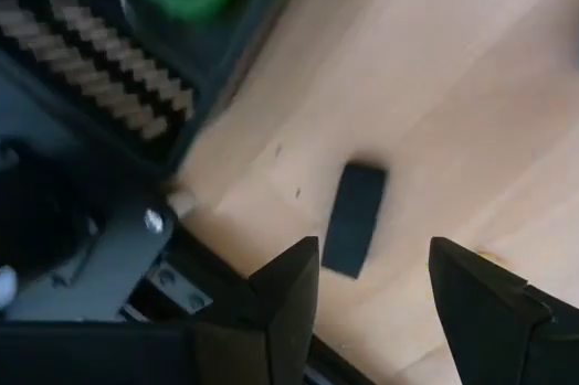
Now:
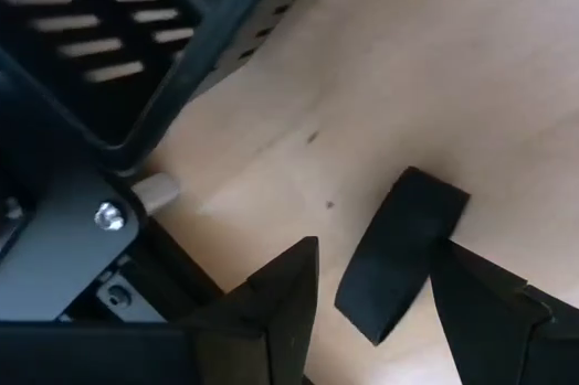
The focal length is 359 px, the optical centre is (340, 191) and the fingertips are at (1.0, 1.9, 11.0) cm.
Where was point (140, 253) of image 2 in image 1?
[175, 247]
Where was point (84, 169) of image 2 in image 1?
[138, 190]
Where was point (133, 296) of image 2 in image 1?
[175, 276]
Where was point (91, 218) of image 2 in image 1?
[143, 225]
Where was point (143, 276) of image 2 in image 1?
[180, 262]
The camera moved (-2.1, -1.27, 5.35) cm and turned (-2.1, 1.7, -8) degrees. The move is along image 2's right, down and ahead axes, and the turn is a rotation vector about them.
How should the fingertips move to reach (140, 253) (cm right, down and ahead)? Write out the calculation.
Same point in image 1: (175, 247)
Lens distortion: small
With the camera's turn undone = (175, 247) rotated by (2.1, -1.7, 8) degrees = (157, 210)
Disparity in y = 210 - 253 = -43 px
Pixels from centre = 210 - 191 = 19 px
Depth = (focal length × move down - pixels from centre × move ahead) / disparity = (359 × (-1.27) - 19 × 5.35) / (-43) = (-455.93 - 101.65) / (-43) = -557.58 / (-43) = 13.0 cm
Right of the camera = (x - centre x) × depth / focal length = (140 - 340) × 13.0 / 359 = -7.2 cm
Down from the camera = (y - centre y) × depth / focal length = (253 - 191) × 13.0 / 359 = 2.2 cm
Offset = (right, down, depth) - fingertips = (-7.2, 2.2, 13.0) - (1.0, 1.9, 11.0) = (-8.2, 0.3, 2.0) cm
Between the fingers? no
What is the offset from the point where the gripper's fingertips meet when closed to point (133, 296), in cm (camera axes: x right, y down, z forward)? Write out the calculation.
Same point in image 1: (175, 276)
Lens distortion: small
With the camera's turn undone = (175, 276) rotated by (2.1, -1.7, 8) degrees = (154, 239)
Disparity in y = 239 - 296 = -57 px
Pixels from centre = 239 - 191 = 48 px
Depth = (focal length × move down - pixels from centre × move ahead) / disparity = (359 × (-1.27) - 48 × 5.35) / (-57) = (-455.93 - 256.8) / (-57) = -712.73 / (-57) = 12.5 cm
Right of the camera = (x - centre x) × depth / focal length = (133 - 340) × 12.5 / 359 = -7.2 cm
Down from the camera = (y - centre y) × depth / focal length = (296 - 191) × 12.5 / 359 = 3.7 cm
Offset = (right, down, depth) - fingertips = (-7.2, 3.7, 12.5) - (1.0, 1.9, 11.0) = (-8.2, 1.8, 1.5) cm
Between the fingers? no
